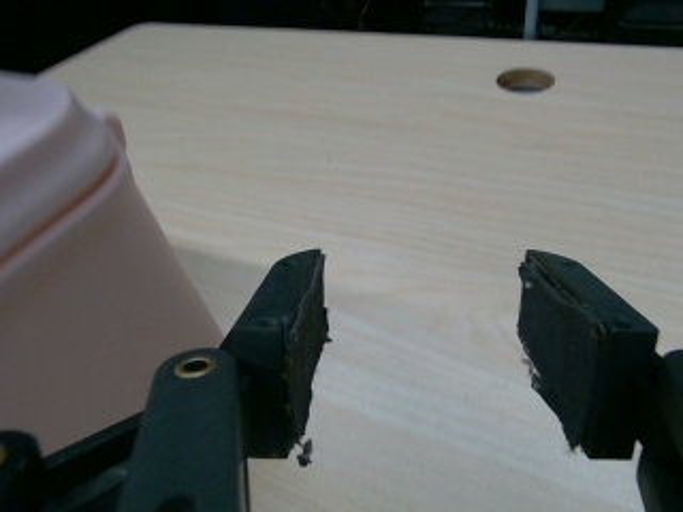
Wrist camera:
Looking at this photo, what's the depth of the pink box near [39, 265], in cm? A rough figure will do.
It's about 12 cm away.
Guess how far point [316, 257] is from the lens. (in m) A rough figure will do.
About 0.10 m from the camera.
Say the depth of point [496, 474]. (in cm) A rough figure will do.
The depth is 18 cm.
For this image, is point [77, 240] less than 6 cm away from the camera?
No.
